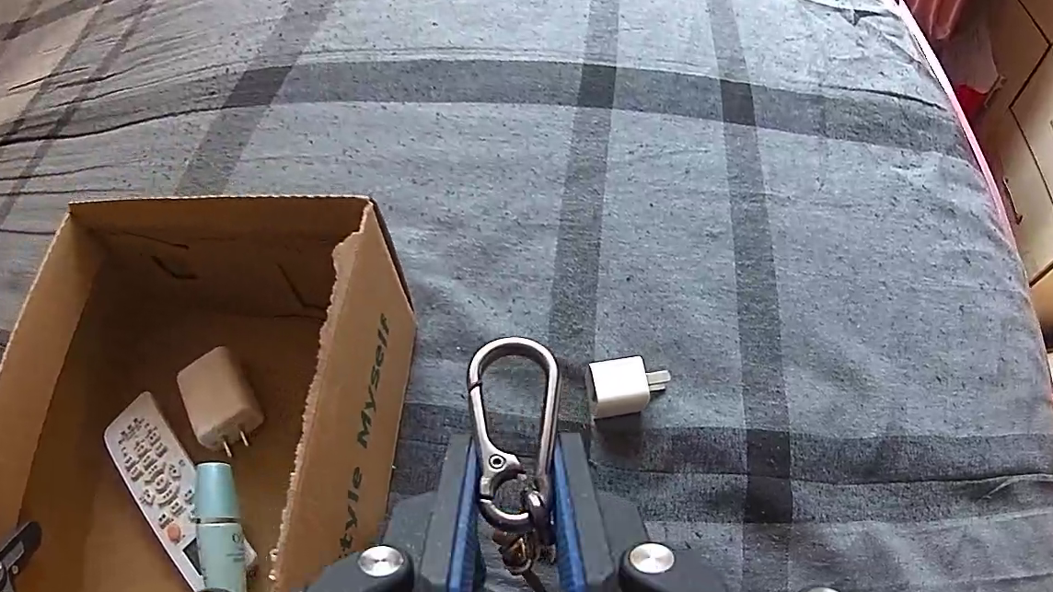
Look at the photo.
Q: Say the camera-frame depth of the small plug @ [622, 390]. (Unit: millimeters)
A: 293 mm.
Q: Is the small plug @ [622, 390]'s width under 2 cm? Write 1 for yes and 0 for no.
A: 0
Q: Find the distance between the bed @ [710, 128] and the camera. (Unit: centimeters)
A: 40.3 cm.
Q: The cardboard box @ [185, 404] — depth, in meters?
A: 0.294 m.
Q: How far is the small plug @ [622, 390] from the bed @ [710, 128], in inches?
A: 9.1 in.
